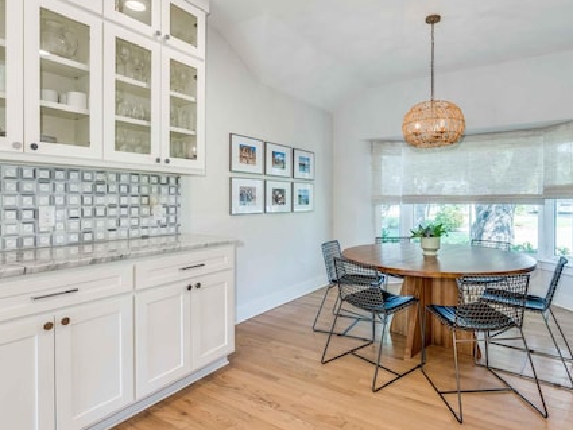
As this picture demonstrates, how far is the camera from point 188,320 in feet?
7.73

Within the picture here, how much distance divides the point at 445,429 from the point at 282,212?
108 inches

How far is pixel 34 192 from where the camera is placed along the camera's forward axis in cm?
215

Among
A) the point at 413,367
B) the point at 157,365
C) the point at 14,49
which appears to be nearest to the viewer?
the point at 14,49

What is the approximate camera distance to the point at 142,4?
2.32 m

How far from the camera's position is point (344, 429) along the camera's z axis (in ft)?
6.45

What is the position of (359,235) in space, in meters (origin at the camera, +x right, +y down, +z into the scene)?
(1.03, 0.27, 4.99)

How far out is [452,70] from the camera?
4086mm

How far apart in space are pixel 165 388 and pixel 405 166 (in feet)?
12.5

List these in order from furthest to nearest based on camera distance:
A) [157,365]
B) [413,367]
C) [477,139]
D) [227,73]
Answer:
1. [477,139]
2. [227,73]
3. [413,367]
4. [157,365]

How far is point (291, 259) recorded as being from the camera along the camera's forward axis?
442cm

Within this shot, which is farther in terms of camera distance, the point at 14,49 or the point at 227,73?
the point at 227,73

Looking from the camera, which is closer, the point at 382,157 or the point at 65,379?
the point at 65,379

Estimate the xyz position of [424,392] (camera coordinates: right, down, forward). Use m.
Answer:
(0.88, 1.12, 2.28)

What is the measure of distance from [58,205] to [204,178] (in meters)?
1.22

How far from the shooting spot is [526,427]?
6.19 feet

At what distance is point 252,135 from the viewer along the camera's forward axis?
3781 millimetres

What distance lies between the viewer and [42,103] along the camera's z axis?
192cm

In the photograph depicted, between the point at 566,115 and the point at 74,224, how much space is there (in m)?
4.48

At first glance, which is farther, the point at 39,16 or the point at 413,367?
the point at 413,367

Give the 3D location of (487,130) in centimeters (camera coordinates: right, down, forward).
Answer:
(239, -101, 409)

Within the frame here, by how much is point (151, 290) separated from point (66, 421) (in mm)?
675

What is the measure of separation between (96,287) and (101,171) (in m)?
0.88
